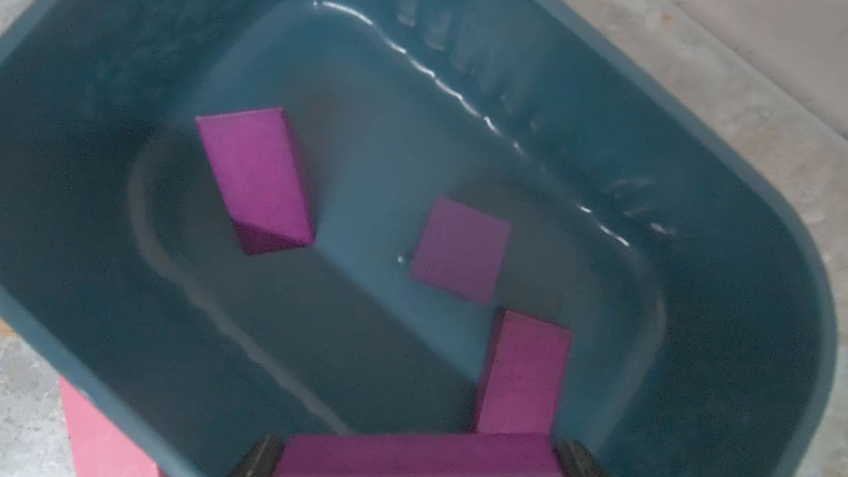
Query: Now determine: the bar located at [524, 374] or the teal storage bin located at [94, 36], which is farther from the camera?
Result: bar
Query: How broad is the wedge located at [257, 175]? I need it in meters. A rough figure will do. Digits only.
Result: 0.03
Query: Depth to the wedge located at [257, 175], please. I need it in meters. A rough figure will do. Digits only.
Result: 0.16
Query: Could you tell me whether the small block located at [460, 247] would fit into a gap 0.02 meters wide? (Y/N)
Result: N
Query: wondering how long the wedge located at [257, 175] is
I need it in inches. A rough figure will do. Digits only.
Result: 2
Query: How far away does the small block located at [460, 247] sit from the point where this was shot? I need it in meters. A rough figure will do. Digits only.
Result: 0.16
